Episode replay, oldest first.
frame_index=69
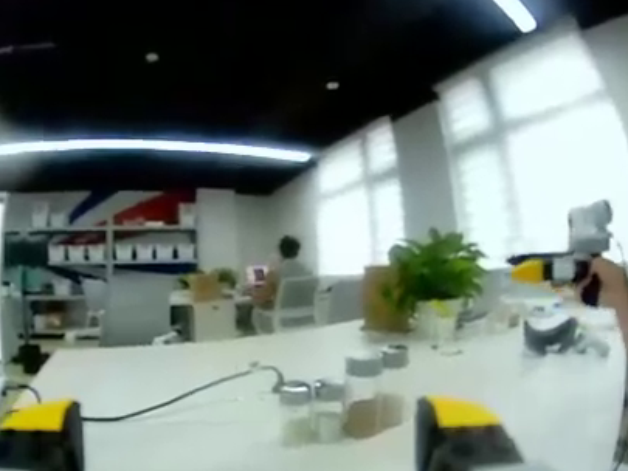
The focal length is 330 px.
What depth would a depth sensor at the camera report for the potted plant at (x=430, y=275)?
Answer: 1.0 m
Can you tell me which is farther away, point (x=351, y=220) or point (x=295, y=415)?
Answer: point (x=351, y=220)
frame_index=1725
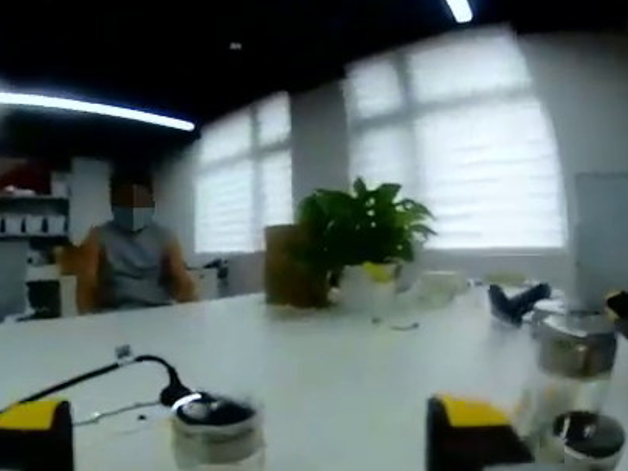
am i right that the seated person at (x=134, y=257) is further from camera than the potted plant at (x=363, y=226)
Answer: yes
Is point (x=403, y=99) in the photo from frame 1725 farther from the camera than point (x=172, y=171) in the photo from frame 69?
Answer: no
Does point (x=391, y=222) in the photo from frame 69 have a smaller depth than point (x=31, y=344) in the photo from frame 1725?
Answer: no
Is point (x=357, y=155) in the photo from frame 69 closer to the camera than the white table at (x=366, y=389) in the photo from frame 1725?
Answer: no
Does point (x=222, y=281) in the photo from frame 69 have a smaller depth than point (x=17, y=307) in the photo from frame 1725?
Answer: no
